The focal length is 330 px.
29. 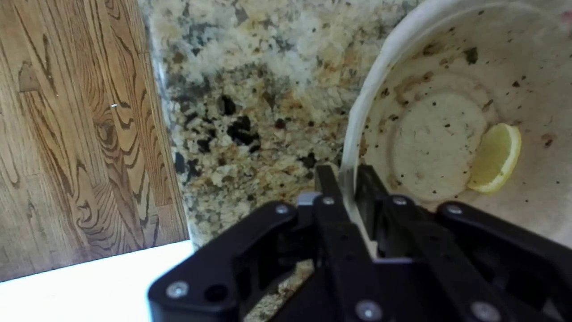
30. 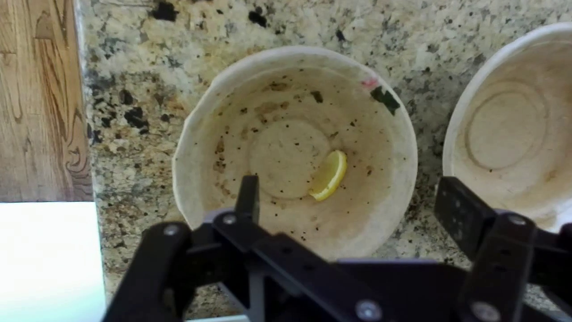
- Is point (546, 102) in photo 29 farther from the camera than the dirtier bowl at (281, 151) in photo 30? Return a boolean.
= false
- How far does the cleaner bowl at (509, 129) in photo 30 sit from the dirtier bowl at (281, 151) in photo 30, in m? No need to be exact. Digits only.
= 0.25
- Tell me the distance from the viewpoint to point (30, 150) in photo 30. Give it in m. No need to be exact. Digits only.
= 1.14
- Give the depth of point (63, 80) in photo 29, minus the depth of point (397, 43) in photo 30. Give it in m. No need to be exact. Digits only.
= 0.66
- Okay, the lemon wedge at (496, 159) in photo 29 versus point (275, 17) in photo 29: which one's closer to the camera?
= point (275, 17) in photo 29
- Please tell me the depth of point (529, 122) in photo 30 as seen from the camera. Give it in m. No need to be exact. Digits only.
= 0.36
